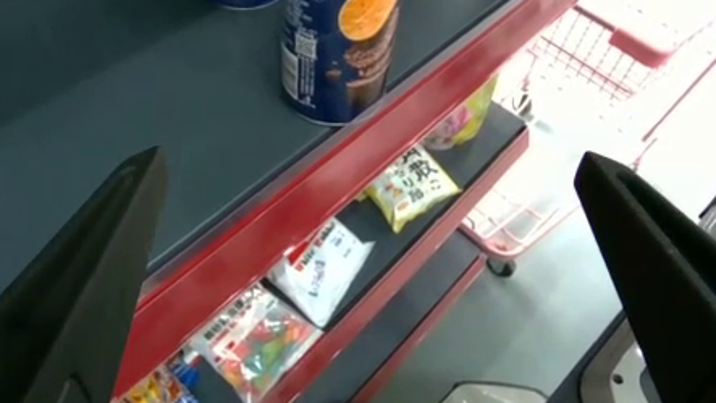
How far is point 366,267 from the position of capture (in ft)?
2.431

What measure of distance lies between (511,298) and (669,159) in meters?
0.679

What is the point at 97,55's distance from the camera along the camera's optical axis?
0.342 m

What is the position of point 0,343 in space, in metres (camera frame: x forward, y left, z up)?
(0.072, 0.050, -0.020)

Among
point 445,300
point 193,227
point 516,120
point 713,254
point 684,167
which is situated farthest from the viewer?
point 684,167

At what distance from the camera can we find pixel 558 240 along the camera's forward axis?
1.444m

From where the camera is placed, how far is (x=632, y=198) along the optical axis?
11.0 cm

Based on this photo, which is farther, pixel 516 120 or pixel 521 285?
pixel 521 285

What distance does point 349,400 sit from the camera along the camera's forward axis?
3.465 feet

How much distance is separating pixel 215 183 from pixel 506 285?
3.843ft

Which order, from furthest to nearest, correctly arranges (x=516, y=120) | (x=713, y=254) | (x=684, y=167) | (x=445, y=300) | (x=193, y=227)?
(x=684, y=167) > (x=445, y=300) > (x=516, y=120) > (x=193, y=227) > (x=713, y=254)

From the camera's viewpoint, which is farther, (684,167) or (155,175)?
(684,167)

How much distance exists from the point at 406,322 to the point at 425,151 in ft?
1.449

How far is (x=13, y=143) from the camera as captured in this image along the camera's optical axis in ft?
0.976

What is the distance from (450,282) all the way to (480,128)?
42.9 centimetres

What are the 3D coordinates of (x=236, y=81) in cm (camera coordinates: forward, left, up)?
(33.8, 7.9, 7.7)

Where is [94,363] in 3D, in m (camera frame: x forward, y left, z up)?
(0.084, 0.043, -0.026)

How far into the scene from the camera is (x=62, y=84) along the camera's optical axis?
1.066 feet

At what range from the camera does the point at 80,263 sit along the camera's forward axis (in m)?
0.086

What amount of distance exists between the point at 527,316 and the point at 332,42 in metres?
1.192

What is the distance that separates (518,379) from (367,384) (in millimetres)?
394

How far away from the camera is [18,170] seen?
0.942 feet

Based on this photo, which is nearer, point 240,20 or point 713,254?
point 713,254
